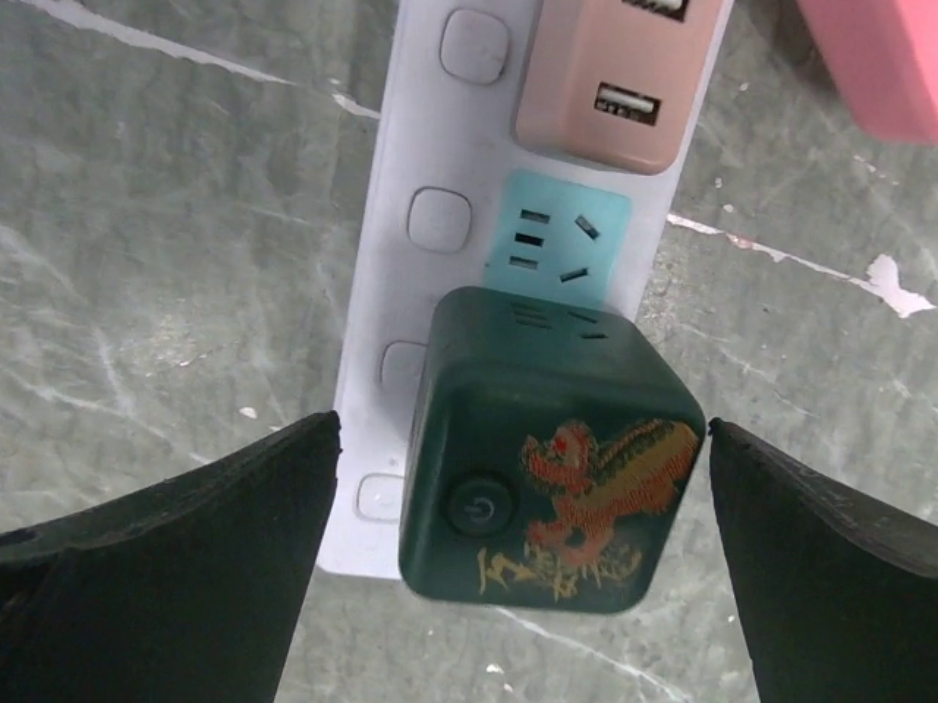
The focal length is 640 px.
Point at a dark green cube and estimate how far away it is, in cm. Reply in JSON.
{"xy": [557, 423], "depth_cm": 12.0}
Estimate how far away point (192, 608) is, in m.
0.088
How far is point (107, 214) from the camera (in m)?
0.176
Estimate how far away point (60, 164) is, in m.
0.170
